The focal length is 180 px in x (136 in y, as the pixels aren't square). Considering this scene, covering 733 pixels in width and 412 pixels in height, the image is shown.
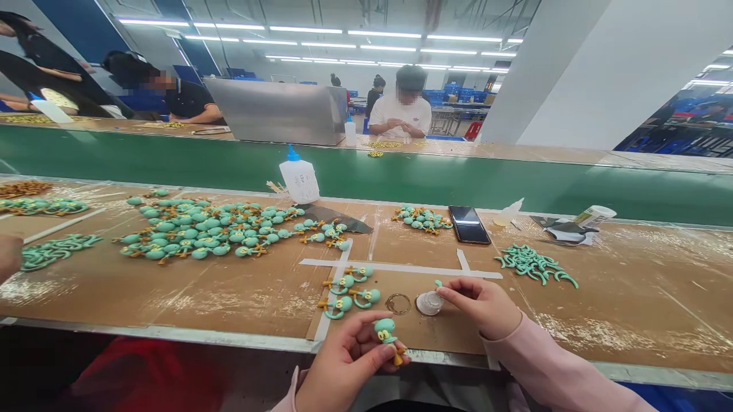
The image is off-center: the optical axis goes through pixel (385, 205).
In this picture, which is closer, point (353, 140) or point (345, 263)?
point (345, 263)

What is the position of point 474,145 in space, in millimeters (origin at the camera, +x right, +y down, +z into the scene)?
(612, -548, 1249)

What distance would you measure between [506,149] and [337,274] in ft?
4.665

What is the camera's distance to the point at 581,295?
34.4 cm

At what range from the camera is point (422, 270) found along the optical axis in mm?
355

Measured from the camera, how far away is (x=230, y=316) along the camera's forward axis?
0.280 m

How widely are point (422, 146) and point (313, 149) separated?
745 millimetres

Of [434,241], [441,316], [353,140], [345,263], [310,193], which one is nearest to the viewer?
[441,316]

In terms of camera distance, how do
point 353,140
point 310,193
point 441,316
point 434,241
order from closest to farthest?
point 441,316, point 434,241, point 310,193, point 353,140

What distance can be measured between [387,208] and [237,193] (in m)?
0.492

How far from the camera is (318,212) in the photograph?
0.500 m

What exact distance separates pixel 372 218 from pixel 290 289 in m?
0.263

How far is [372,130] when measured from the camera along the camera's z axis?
1.495 metres

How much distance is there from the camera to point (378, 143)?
1.104 m

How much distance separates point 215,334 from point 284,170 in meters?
0.413

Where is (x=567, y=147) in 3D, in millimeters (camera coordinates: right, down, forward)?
(1335, -566, 1323)

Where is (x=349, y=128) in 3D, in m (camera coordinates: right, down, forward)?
(-0.199, -0.571, 1.011)

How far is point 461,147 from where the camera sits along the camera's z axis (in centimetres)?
122.5

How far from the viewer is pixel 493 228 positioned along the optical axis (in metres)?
0.492

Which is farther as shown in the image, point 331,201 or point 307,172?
point 331,201

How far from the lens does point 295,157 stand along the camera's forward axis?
17.80 inches

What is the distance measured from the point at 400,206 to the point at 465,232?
19.7cm
